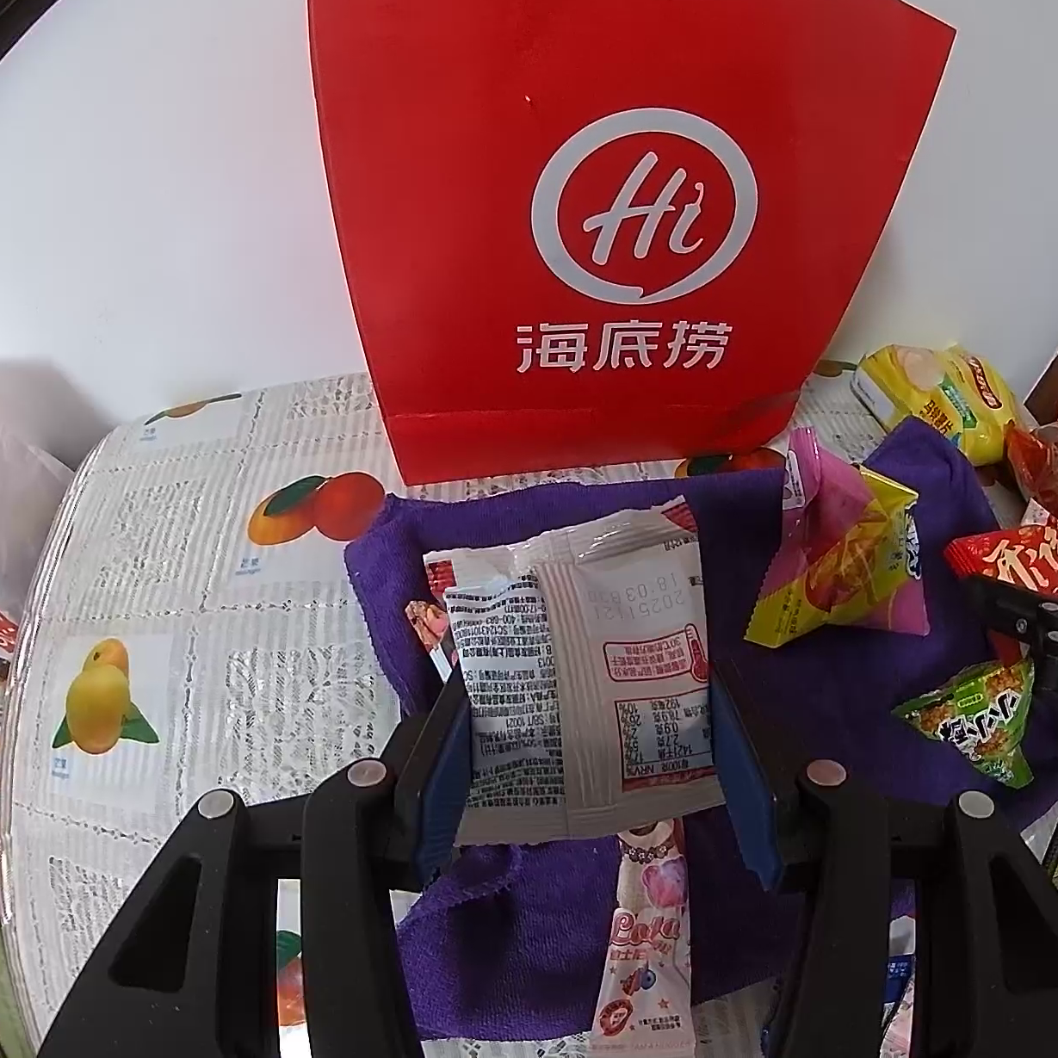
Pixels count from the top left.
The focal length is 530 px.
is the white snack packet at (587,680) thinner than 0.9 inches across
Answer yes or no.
no
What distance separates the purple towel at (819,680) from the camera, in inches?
8.8
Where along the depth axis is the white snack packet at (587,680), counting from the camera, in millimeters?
107
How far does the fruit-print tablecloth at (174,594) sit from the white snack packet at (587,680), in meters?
0.249
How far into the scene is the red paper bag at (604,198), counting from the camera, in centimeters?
15.7
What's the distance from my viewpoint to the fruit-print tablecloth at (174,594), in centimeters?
21.6
